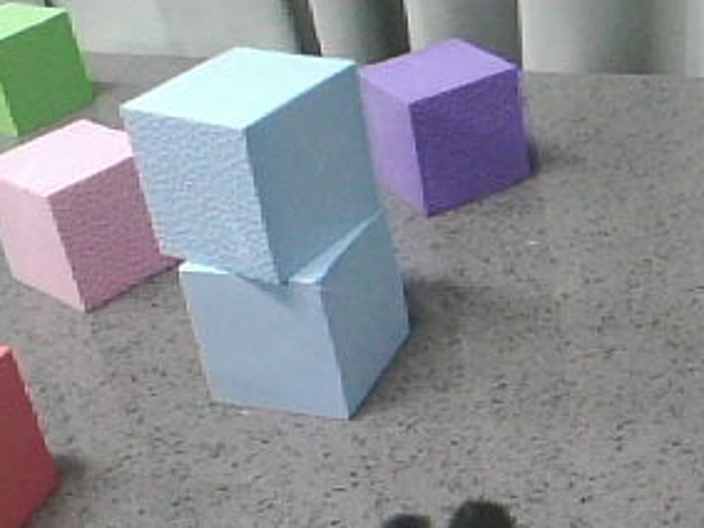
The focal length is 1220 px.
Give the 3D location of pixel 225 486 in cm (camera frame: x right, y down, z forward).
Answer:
(-4.4, 7.8, 43.5)

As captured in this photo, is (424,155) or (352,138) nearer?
(352,138)

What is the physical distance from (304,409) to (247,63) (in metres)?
0.130

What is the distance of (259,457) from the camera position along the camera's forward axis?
17.54 inches

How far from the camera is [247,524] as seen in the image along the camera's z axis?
0.414 metres

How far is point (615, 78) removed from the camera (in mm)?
693

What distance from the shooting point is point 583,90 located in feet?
2.251

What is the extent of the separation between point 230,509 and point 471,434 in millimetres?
88

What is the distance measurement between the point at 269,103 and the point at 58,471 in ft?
0.523

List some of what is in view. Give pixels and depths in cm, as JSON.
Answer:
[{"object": "purple cube", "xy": [446, 123], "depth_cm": 56.9}, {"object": "smooth block", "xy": [297, 330], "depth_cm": 44.1}]

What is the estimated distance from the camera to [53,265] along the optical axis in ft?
1.842

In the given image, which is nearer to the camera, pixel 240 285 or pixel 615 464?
pixel 615 464

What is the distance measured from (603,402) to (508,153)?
187 millimetres

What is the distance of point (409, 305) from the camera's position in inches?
20.36

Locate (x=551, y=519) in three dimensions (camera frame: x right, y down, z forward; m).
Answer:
(0.064, 0.082, 0.389)

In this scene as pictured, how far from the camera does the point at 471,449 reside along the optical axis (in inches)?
16.84

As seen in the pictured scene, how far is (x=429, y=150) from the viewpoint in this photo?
571mm

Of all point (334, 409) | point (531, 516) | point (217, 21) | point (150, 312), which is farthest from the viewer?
point (217, 21)
